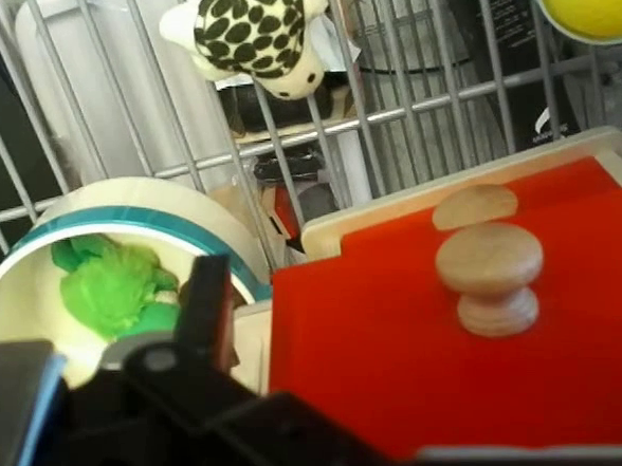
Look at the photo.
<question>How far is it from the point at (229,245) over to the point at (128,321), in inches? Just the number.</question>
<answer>2.7</answer>
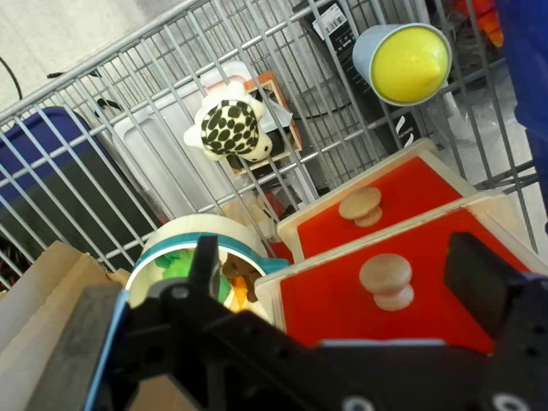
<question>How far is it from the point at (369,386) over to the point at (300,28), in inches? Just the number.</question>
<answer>35.1</answer>
